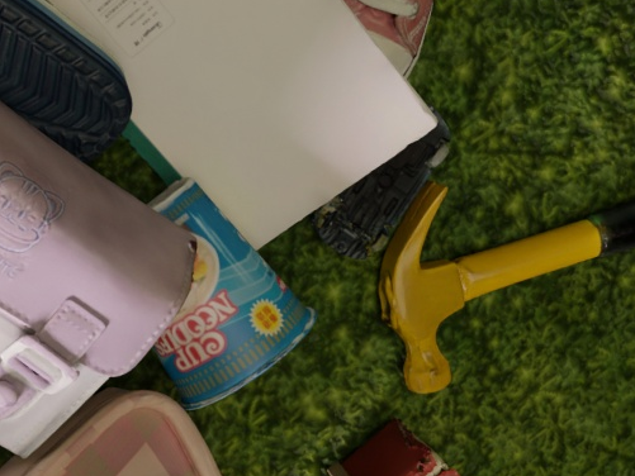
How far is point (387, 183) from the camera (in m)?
0.702
